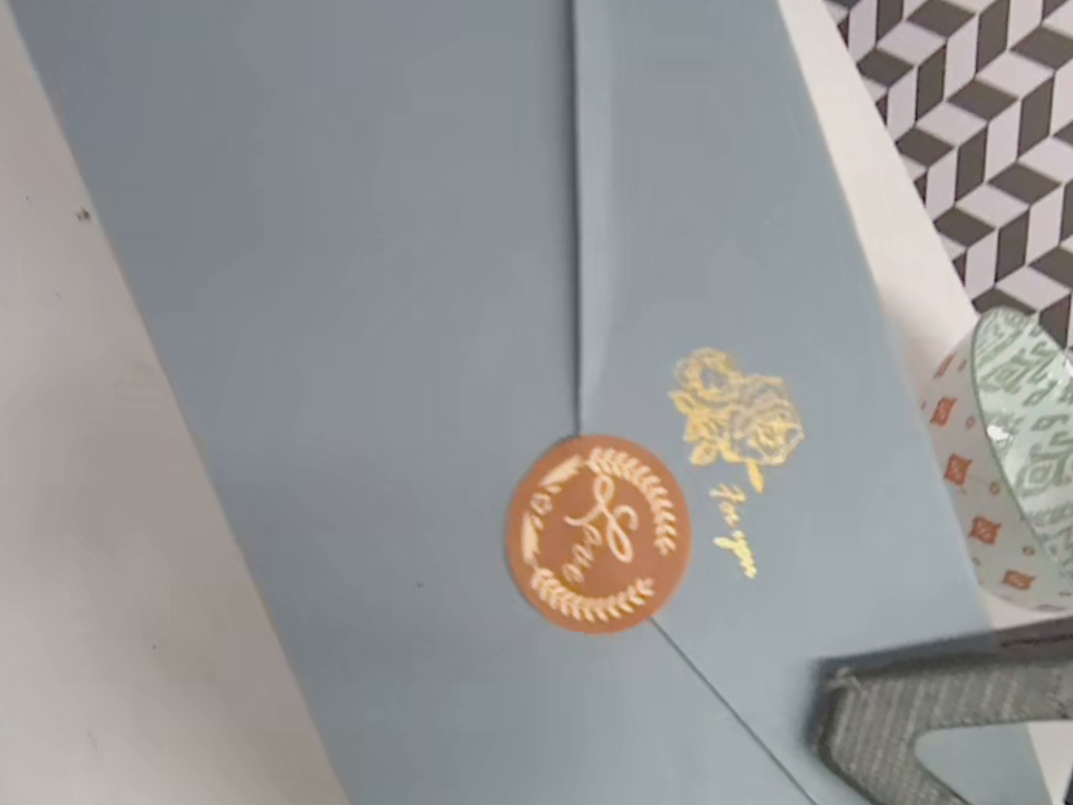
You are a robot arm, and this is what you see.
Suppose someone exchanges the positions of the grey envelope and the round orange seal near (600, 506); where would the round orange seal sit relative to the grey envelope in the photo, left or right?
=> Left.
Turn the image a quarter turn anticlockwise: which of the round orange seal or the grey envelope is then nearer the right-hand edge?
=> The round orange seal.
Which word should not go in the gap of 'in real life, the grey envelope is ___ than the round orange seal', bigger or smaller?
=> Smaller.
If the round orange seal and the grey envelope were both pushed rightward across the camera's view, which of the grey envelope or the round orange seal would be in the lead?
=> The round orange seal.
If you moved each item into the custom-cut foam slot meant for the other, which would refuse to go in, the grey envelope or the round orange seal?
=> The grey envelope.
